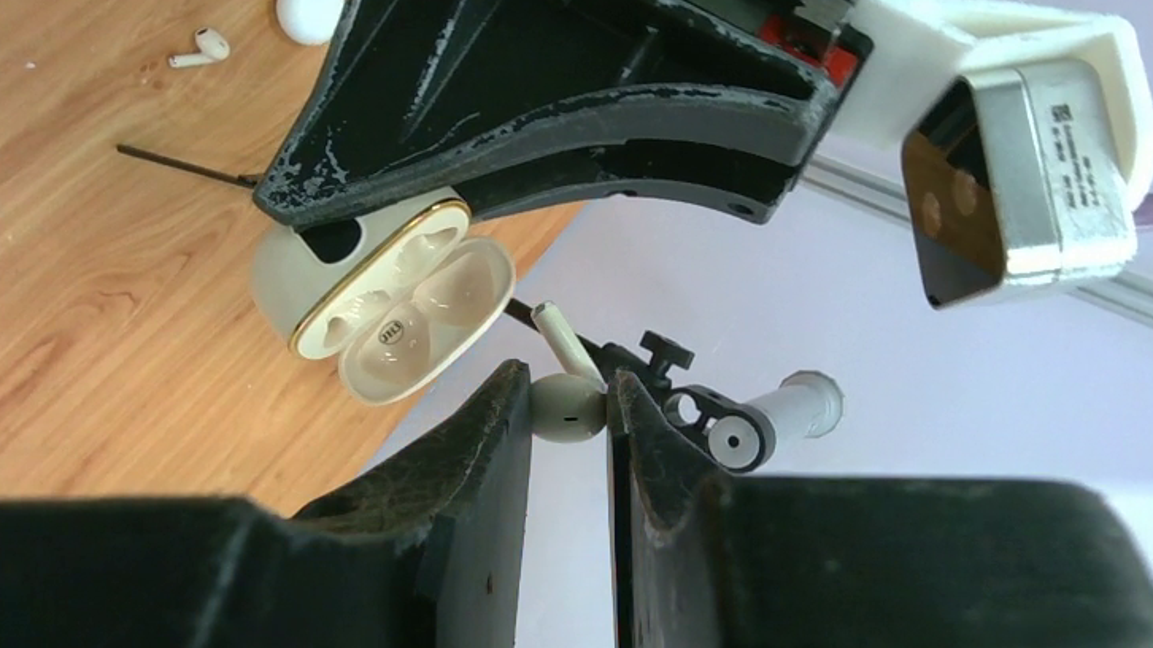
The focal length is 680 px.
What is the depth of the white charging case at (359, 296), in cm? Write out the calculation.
Physical size ≈ 5.1 cm
Endpoints: (295, 352), (466, 205)
Size in pixels = √((466 − 295)² + (352 − 205)²) = 225 px
Depth = focal length × physical size ÷ size in pixels = 680 × 5.1 ÷ 225 = 15.4 cm
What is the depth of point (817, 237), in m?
0.778
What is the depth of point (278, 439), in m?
0.579
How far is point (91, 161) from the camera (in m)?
0.364
